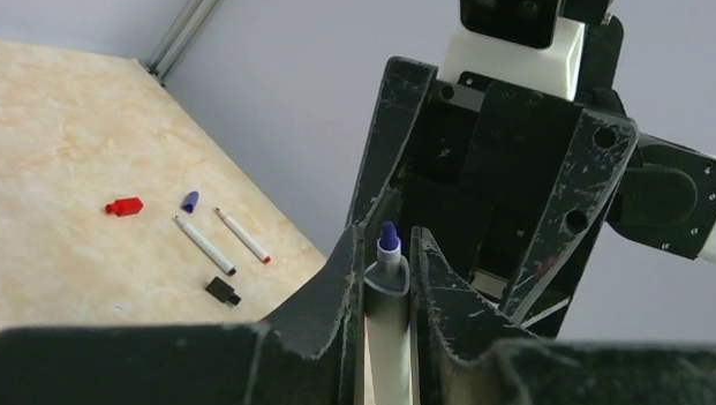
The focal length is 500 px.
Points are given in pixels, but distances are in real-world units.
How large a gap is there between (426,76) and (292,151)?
578 mm

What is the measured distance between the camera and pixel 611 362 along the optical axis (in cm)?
3.2

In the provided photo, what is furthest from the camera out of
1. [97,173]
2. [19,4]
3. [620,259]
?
[620,259]

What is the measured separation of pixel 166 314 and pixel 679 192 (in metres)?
0.386

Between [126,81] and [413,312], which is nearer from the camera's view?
[413,312]

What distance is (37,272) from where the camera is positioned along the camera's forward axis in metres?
0.377

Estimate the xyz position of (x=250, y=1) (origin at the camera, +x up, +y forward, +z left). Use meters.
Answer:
(0.307, 0.753, 0.163)

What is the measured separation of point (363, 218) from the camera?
193 millimetres

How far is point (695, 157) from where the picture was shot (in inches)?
9.89

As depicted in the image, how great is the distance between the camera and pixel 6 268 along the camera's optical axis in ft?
1.198

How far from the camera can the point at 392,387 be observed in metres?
0.144

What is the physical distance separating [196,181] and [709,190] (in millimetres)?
521

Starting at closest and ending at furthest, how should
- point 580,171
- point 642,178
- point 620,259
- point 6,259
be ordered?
1. point 580,171
2. point 642,178
3. point 6,259
4. point 620,259

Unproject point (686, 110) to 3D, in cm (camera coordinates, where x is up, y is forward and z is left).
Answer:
(11.3, 57.7, -40.3)

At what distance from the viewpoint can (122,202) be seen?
0.479 metres

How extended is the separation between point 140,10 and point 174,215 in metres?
0.350

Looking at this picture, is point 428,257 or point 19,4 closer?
point 428,257

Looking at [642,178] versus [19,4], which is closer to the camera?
[642,178]

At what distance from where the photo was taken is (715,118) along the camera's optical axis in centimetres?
56.8

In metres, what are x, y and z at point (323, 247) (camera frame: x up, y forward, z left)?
(-0.067, 0.766, 0.051)

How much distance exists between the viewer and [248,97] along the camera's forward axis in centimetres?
77.7

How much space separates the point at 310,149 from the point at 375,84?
13.9 cm

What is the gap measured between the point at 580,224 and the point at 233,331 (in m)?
0.167
